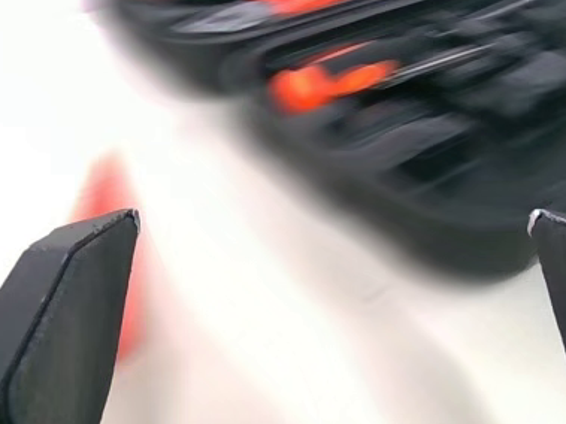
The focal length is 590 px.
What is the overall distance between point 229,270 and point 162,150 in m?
0.070

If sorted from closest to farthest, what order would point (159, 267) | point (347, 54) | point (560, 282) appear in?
point (560, 282), point (159, 267), point (347, 54)

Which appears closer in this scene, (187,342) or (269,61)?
(187,342)

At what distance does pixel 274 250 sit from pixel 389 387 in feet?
0.187

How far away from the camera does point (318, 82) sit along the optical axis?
224 millimetres

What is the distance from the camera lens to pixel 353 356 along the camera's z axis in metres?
0.152

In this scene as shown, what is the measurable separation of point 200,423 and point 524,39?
8.50 inches

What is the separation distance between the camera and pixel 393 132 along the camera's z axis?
20.1 centimetres

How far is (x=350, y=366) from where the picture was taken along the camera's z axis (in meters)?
0.150

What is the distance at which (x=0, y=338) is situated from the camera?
0.063 m

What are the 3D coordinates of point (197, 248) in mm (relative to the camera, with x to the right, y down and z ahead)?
(-27, 11, 184)

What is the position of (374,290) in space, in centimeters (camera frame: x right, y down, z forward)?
(2.6, 2.3, 17.0)

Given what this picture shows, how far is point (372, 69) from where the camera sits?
0.237m

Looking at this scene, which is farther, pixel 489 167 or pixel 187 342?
pixel 489 167

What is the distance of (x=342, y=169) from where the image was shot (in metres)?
0.175

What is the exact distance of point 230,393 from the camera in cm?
14.4

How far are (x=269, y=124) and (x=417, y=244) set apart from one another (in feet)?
0.239
